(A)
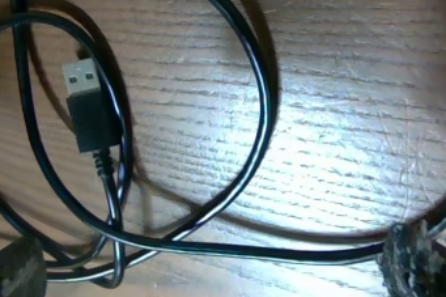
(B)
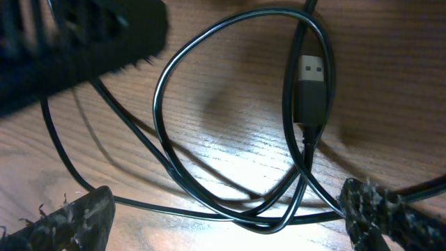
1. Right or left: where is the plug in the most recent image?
right
